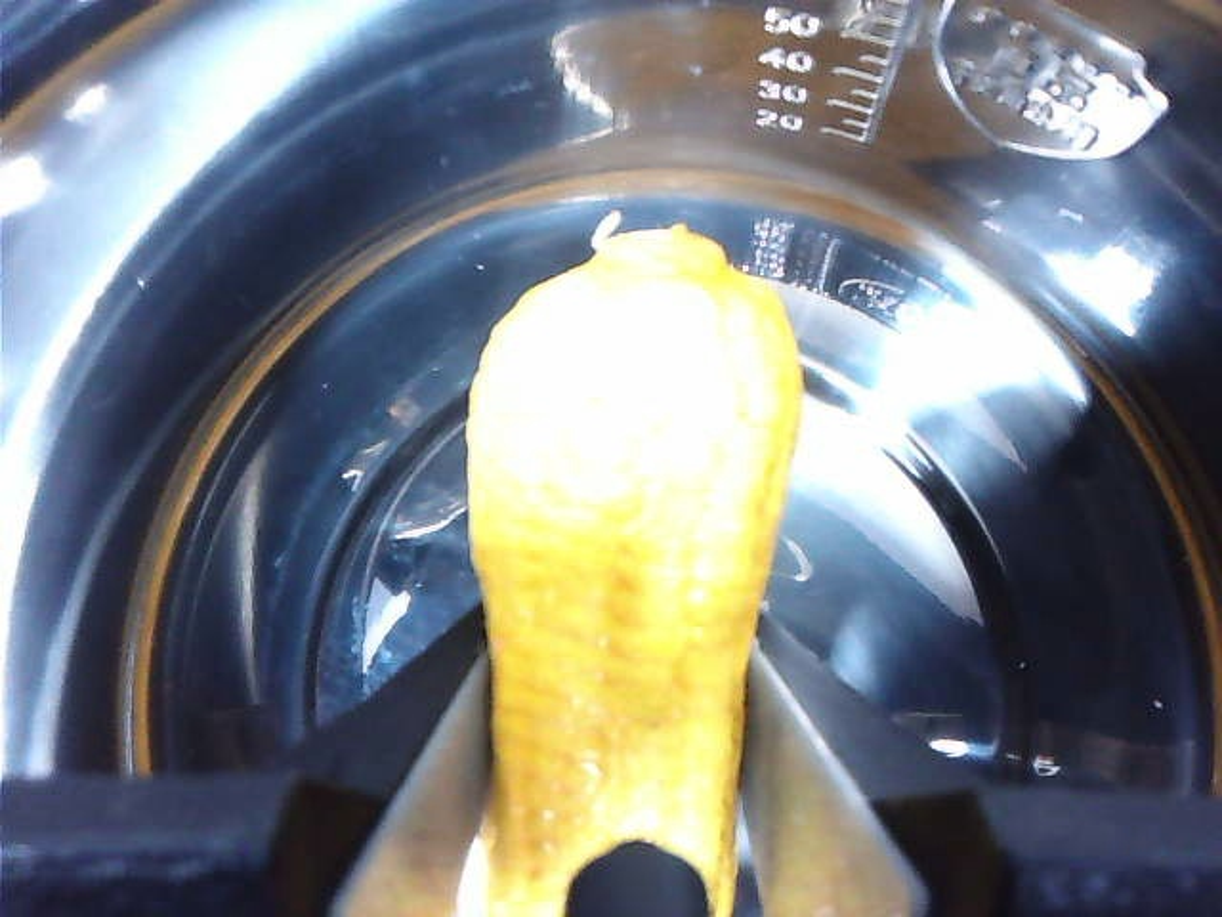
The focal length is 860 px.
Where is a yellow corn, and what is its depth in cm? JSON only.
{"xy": [631, 575], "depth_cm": 9.6}
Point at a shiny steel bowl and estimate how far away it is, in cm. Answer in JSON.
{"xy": [231, 383], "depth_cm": 16.4}
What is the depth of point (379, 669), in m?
0.187
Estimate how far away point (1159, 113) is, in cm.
13.5
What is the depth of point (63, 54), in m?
0.118
